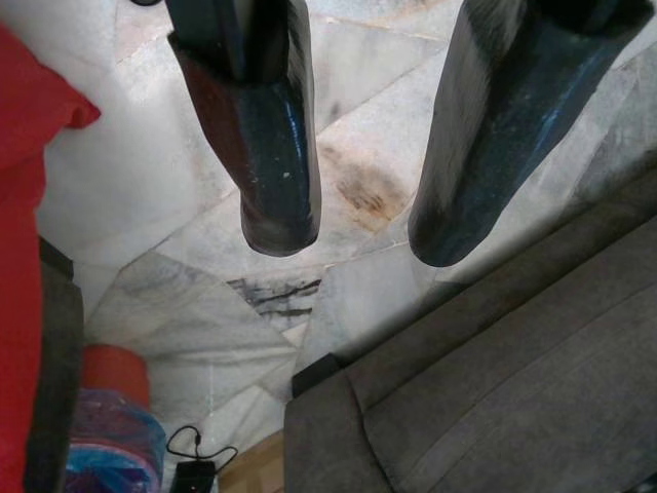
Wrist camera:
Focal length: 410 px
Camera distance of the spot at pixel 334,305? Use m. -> I'd estimate 0.941 m.
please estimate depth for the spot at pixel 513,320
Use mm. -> The depth is 781 mm.
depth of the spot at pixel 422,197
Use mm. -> Approximately 98 mm.
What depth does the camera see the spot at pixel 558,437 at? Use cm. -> 66.8 cm from the camera.
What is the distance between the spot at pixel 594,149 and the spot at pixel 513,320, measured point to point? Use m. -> approx 0.470 m
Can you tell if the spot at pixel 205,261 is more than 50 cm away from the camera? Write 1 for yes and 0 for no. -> 1
